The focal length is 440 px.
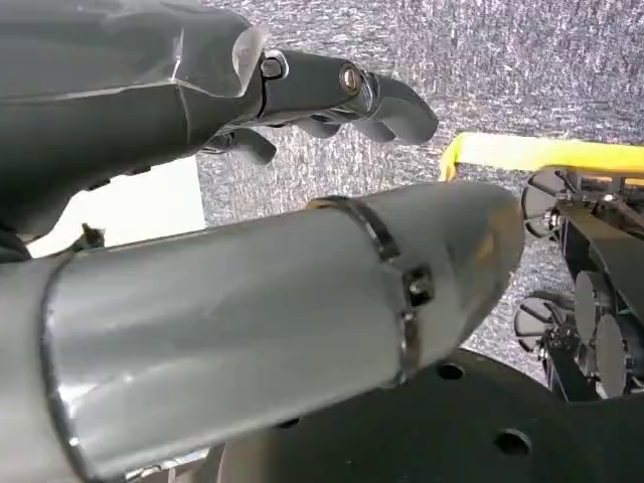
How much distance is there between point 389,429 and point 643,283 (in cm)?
24.8

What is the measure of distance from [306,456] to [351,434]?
0.046ft

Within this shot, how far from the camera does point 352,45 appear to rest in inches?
26.42

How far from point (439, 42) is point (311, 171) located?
32.6 cm

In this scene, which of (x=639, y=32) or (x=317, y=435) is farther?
(x=639, y=32)

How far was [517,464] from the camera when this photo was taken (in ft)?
0.363

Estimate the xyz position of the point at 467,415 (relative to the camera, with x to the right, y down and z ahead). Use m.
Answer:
(0.042, 0.050, 0.125)

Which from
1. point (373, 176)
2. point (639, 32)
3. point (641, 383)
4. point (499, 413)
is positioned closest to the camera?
point (499, 413)

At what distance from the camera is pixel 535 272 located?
593 mm

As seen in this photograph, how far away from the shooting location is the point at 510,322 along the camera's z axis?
0.641 m

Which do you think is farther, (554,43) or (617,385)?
(554,43)

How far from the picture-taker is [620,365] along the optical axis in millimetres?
252

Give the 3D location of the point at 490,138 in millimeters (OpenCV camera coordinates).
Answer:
(220, -135, 570)

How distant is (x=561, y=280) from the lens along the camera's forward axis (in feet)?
1.873

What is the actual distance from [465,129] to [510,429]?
1.748 feet

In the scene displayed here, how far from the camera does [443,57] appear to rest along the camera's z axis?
0.584m

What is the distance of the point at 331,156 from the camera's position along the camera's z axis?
777mm

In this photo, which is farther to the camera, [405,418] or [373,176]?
[373,176]

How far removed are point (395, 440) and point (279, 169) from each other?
2.597ft

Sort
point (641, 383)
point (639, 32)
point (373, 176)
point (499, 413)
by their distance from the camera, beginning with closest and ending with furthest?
1. point (499, 413)
2. point (641, 383)
3. point (639, 32)
4. point (373, 176)

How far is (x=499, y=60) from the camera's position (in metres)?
0.537

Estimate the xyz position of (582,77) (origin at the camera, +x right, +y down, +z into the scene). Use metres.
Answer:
(0.289, -0.182, 0.484)

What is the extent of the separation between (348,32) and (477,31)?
0.676 feet
